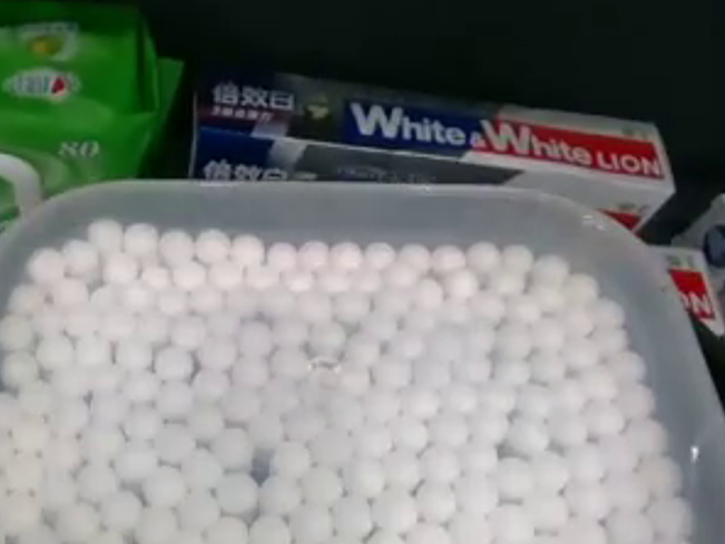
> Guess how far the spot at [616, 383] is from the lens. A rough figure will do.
9 cm
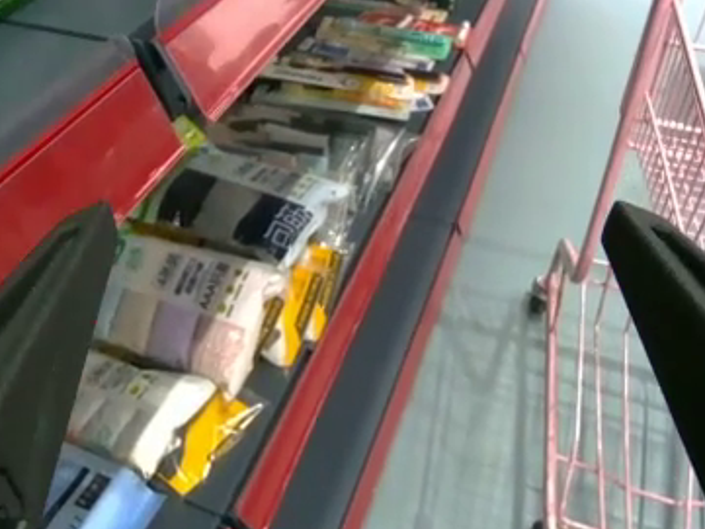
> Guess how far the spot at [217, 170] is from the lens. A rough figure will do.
69 cm
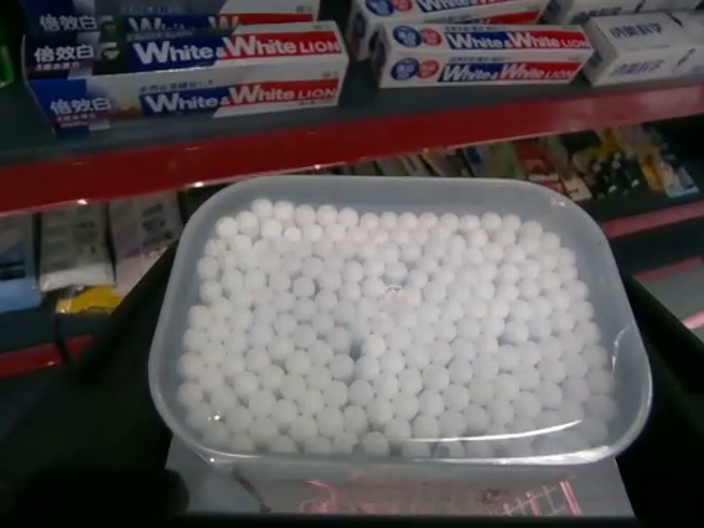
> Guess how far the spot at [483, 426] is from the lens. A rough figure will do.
8 cm
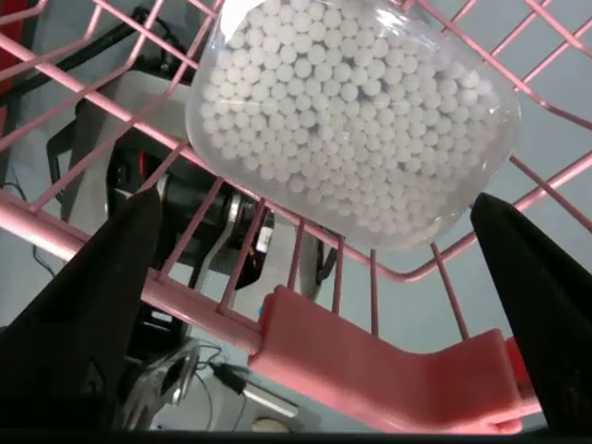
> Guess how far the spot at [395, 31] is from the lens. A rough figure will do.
11 cm
